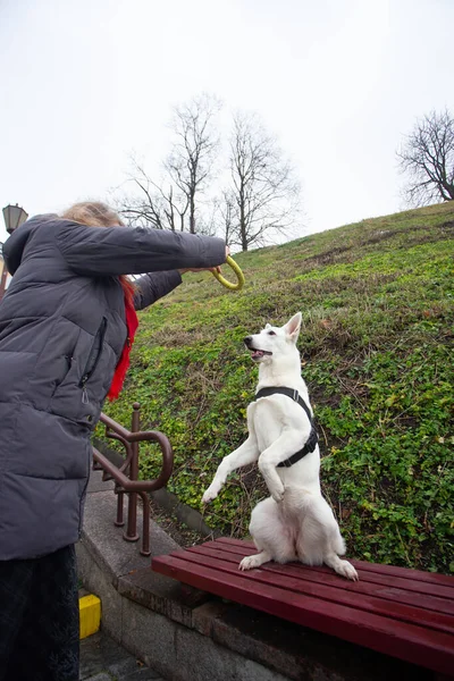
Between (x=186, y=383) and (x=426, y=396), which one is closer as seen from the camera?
(x=426, y=396)

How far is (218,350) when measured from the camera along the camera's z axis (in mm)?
5965

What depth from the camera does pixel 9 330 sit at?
60.2 inches

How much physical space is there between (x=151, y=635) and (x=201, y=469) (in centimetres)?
163

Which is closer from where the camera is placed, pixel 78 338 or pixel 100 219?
pixel 78 338

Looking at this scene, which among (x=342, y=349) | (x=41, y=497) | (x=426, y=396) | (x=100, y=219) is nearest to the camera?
(x=41, y=497)

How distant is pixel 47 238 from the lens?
1.69m

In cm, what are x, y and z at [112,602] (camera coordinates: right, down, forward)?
(-81, 185, 282)

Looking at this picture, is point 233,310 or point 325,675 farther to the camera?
point 233,310

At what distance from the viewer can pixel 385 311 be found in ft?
17.2

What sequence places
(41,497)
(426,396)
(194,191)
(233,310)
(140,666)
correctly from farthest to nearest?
(194,191) → (233,310) → (426,396) → (140,666) → (41,497)

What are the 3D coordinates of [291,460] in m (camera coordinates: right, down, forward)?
(0.36, 0.67, 2.23)

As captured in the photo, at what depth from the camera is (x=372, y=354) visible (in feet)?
14.6

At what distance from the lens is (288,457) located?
219cm

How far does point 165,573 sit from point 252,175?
36.9m

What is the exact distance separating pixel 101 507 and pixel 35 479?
2.46 m

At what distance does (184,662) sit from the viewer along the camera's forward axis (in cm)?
224

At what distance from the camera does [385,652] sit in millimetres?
1294

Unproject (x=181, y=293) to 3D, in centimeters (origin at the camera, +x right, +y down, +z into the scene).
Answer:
(-150, -154, 1307)

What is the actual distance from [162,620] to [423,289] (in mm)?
5101

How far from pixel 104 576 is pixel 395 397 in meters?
2.82

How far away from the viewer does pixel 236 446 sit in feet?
13.3

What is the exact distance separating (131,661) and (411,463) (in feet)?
7.70
